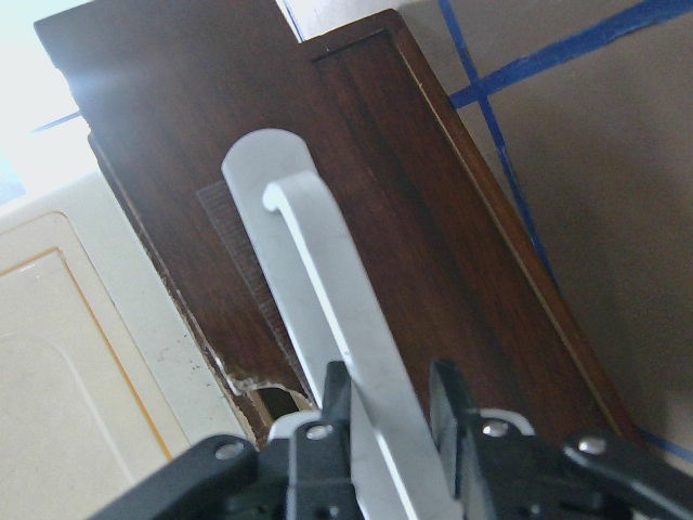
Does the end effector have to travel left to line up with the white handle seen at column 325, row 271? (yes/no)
yes

